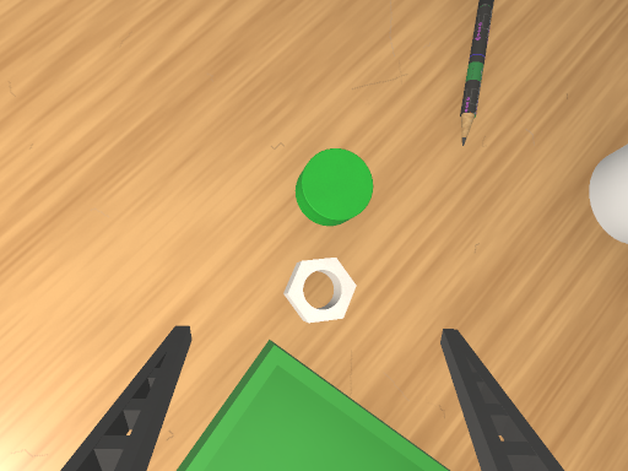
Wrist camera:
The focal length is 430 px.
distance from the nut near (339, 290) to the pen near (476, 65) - 16.5 centimeters
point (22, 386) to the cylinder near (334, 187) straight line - 18.1 centimeters
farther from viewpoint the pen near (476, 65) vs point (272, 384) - The pen near (476, 65)
